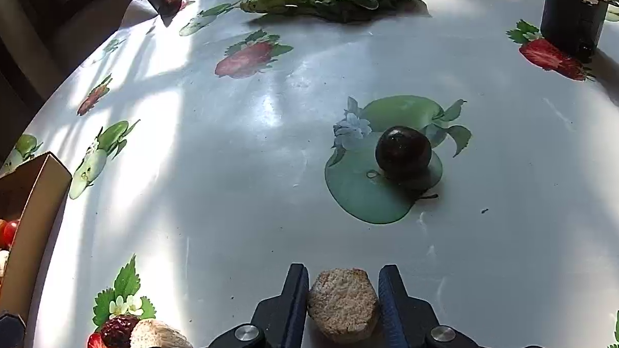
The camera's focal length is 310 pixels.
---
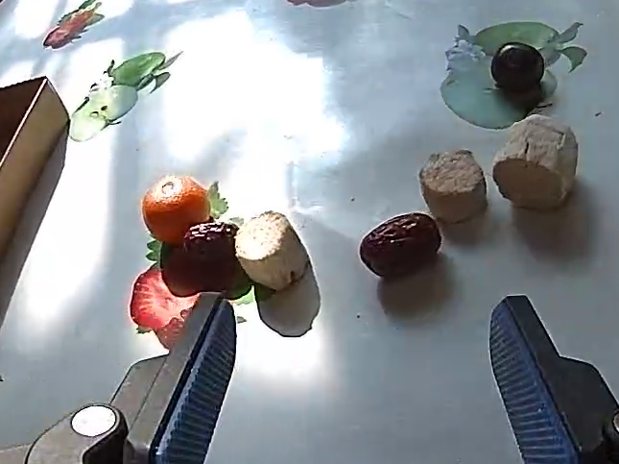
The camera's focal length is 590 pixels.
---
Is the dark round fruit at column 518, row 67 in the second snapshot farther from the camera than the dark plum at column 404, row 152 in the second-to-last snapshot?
yes
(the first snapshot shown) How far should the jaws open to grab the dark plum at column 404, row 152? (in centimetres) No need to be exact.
about 3 cm
